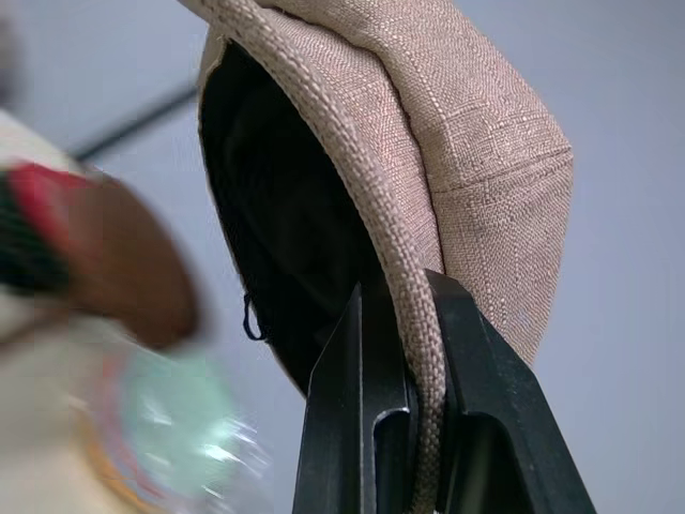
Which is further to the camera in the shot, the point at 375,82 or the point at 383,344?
the point at 375,82

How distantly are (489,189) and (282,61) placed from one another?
53 mm

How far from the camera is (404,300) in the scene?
6.6 cm

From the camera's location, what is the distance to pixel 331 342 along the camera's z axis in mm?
69

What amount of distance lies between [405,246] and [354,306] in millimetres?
16

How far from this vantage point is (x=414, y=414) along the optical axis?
0.063 metres

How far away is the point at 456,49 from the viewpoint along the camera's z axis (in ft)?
0.353

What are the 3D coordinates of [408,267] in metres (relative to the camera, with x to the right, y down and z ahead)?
(0.011, 0.002, 0.066)

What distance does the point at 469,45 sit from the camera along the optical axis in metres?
0.112

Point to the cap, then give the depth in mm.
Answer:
[427,138], 97 mm

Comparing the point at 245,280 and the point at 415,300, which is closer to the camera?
the point at 415,300

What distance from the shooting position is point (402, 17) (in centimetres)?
10.4

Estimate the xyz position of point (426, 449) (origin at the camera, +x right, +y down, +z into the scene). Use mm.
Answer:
(13, 29, 64)

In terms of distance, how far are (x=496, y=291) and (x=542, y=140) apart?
40 mm

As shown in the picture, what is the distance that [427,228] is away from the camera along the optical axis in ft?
0.336

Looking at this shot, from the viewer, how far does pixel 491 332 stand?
0.223 ft

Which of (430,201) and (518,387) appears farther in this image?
(430,201)
